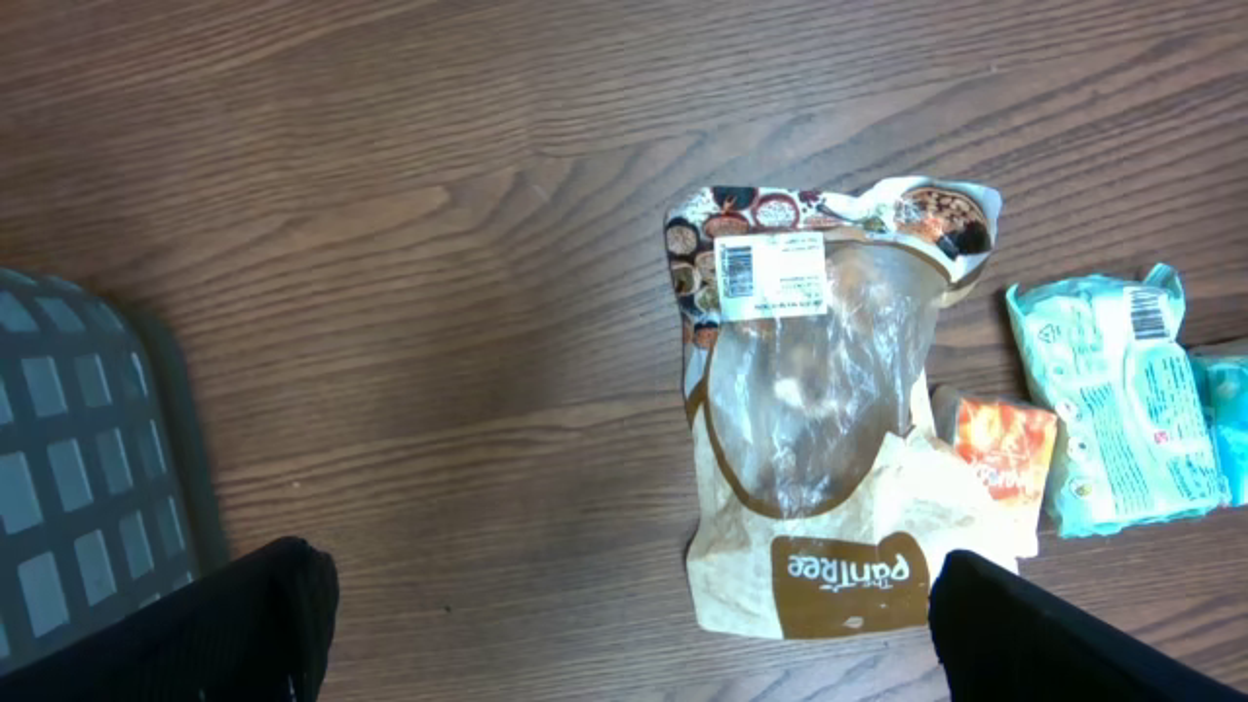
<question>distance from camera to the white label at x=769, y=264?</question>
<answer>Seen from the camera, the white label at x=769, y=264 lies at a depth of 0.29 metres.</answer>
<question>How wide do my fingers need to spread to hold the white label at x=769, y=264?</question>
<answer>The real-world width of the white label at x=769, y=264 is close to 0.05 metres.</answer>
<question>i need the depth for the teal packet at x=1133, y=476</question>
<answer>The camera sees the teal packet at x=1133, y=476 at a depth of 0.29 metres.</answer>
